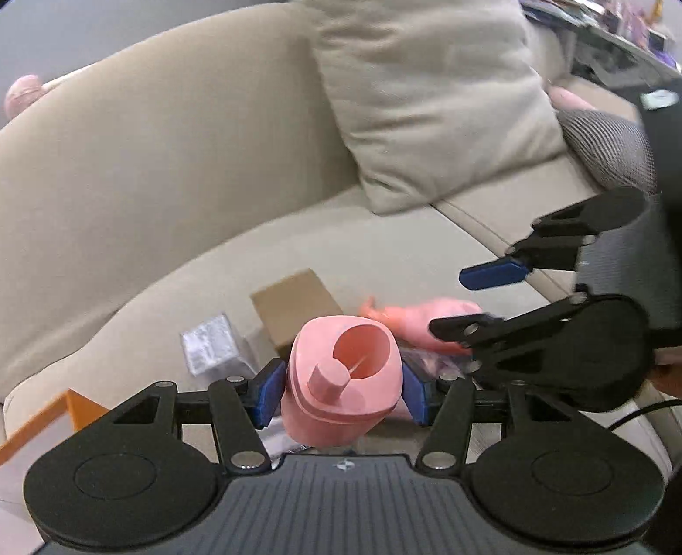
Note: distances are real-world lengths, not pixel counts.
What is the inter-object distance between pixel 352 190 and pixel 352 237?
0.349 ft

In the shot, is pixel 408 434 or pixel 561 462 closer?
pixel 561 462

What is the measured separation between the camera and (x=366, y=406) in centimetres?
11.8

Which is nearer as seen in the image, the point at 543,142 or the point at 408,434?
the point at 408,434

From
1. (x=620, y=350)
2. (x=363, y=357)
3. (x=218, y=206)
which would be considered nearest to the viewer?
(x=620, y=350)

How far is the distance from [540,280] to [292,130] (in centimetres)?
33.6

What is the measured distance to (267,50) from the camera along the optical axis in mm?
317

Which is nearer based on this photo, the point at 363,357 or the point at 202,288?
the point at 363,357

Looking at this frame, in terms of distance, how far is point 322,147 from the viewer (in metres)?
0.402

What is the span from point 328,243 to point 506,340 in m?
0.248

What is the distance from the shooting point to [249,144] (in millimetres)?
353

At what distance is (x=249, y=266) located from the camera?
0.352 m

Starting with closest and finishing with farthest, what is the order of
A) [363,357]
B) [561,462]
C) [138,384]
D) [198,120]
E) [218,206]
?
[561,462]
[363,357]
[138,384]
[198,120]
[218,206]

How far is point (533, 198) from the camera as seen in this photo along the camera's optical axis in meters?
0.378

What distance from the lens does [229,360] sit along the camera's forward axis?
0.218 metres

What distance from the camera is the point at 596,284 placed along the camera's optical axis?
11.5 centimetres

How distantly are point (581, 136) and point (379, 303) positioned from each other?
0.440 m

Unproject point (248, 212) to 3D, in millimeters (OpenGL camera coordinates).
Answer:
(-114, 80, -391)

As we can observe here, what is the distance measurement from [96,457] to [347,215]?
1.202 feet

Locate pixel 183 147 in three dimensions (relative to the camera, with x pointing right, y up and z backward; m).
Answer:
(-0.175, 0.145, -0.315)

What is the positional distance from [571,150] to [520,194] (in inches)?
8.33

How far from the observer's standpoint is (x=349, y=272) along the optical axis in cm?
33.2

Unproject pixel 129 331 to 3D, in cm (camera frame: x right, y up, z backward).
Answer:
(-23.7, -5.8, -30.8)
